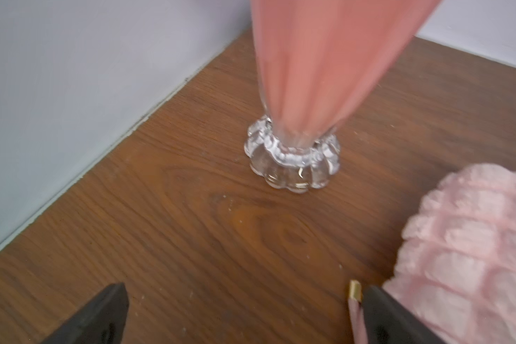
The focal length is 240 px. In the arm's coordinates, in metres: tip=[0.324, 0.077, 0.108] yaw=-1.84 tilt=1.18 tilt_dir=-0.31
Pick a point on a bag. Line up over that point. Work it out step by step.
Bag: pixel (490, 256)
Going straight down, the gripper lands at: (232, 312)
Error right in the picture ≈ 0.140 m
Error up in the picture ≈ 0.019 m
Picture right, in the arm's axes = (cos(yaw), sin(yaw)) = (cos(-1.84), sin(-1.84)) = (-0.266, -0.964)
Picture up, in the arm's axes = (-sin(yaw), cos(yaw)) = (0.964, -0.266)
Move = error right × picture right + error up × picture up = 0.140 × (-0.266, -0.964) + 0.019 × (0.964, -0.266) = (-0.019, -0.140) m
Goal = tip + move = (0.324, 0.077) + (-0.019, -0.140) = (0.305, -0.063) m
Length of the move = √((-0.019)² + (-0.140)²) = 0.141 m
Lined up before moving (within 0.02 m)? 0.141 ≥ 0.02, so no
